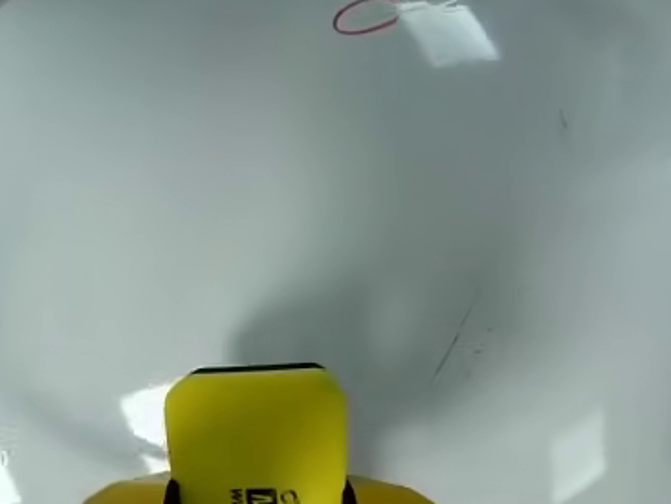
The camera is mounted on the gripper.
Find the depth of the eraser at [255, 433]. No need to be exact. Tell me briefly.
About 9 cm from the camera.

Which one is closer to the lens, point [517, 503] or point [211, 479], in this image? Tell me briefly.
Point [211, 479], I think.

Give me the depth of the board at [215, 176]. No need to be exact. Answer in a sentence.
The depth is 15 cm.

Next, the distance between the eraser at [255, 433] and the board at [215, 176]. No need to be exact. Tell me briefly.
Just about 11 cm.

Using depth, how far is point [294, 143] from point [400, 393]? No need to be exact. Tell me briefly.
Looks like 11 cm.

